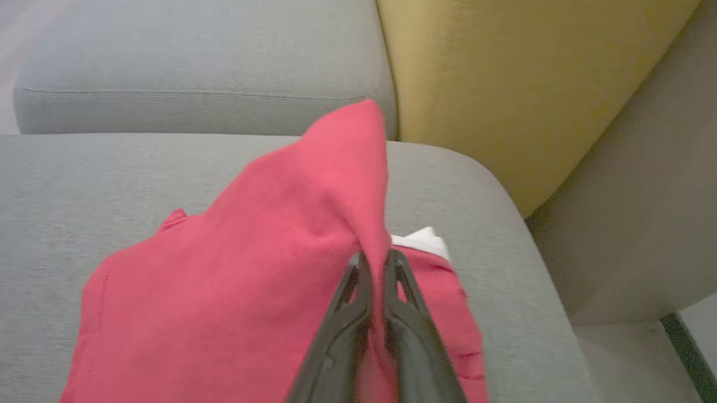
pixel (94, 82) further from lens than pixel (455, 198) yep
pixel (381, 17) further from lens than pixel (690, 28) yep
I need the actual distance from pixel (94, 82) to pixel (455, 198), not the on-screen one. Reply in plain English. About 499 mm.
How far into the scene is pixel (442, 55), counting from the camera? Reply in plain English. Close to 430 mm.
